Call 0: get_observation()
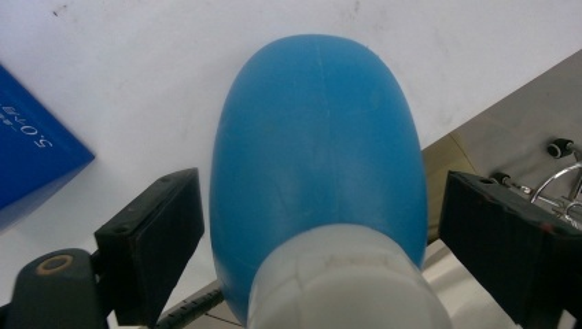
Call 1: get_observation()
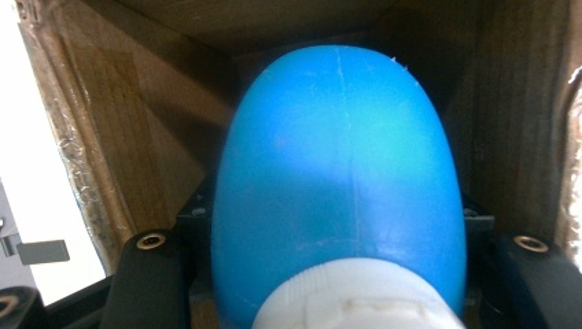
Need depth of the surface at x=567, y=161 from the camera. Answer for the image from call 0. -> 40.9 inches.
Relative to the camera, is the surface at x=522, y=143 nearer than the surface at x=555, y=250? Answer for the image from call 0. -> No.
